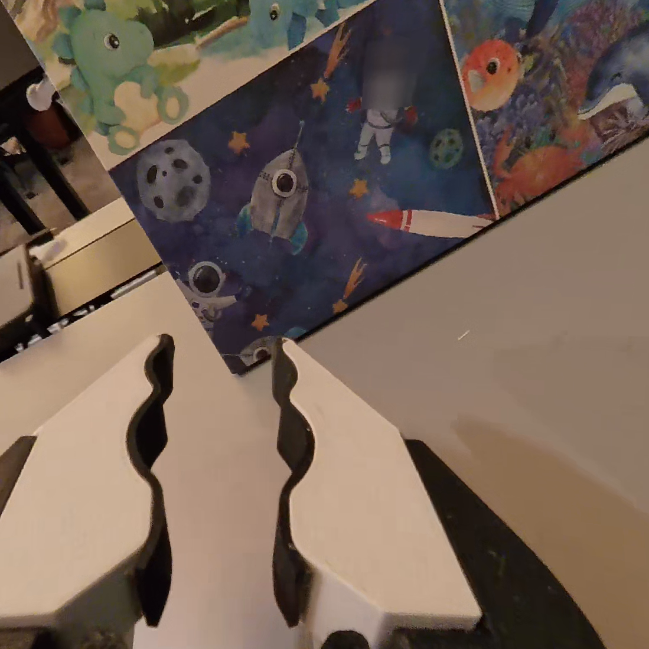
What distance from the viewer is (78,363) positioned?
0.288 metres

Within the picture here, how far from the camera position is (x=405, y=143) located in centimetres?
23.6

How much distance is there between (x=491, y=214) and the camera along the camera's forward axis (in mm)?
262

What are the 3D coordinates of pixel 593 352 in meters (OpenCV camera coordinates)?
(0.094, 0.013, 0.198)

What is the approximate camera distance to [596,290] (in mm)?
219

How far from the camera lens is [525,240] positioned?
0.252 m

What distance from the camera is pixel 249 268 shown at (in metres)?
0.225

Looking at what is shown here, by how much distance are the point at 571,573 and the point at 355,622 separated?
0.359ft

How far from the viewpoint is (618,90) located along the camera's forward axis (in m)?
0.265

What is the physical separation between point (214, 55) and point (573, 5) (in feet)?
0.505

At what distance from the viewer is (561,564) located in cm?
14.7

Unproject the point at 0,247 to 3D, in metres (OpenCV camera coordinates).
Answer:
(-1.906, -0.449, 2.549)

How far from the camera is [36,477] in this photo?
0.238 feet

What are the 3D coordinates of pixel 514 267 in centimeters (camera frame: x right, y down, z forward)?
(8.0, -2.2, 24.2)
